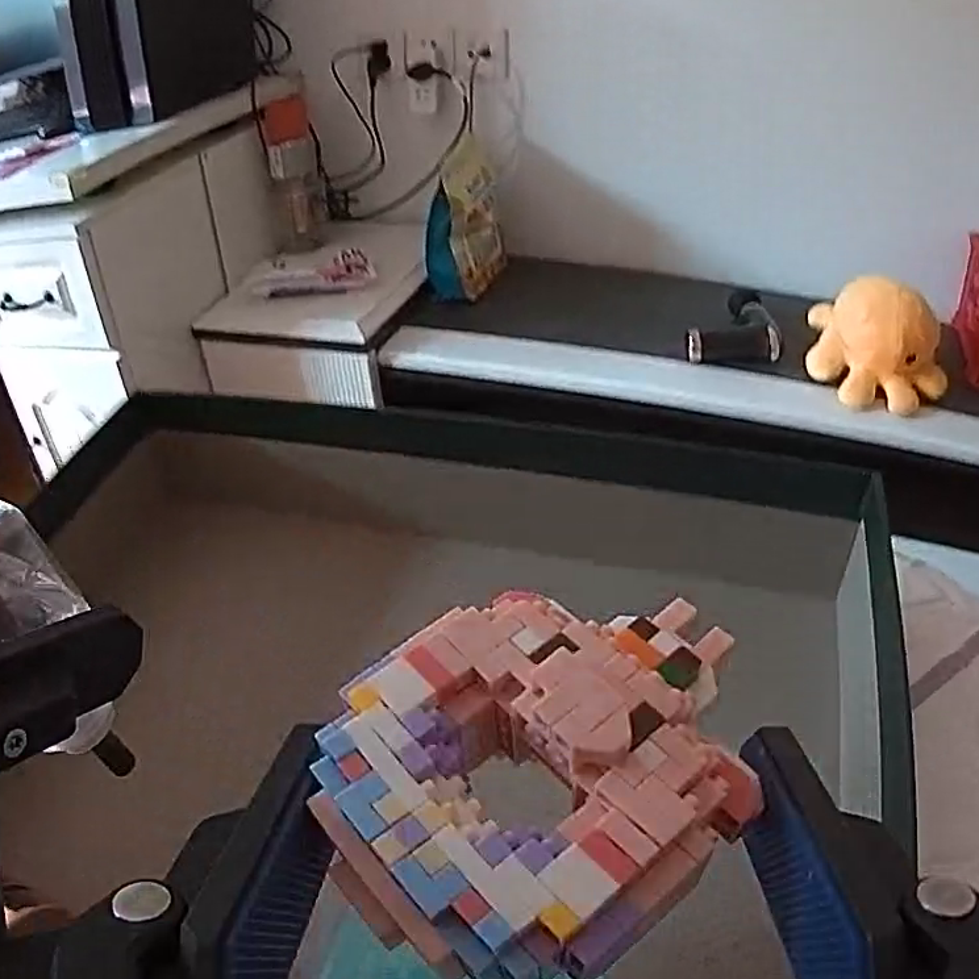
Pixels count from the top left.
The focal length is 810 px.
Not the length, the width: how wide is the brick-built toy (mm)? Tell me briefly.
Something like 51 mm.
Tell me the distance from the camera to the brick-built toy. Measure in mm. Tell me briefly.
Roughly 104 mm from the viewpoint.
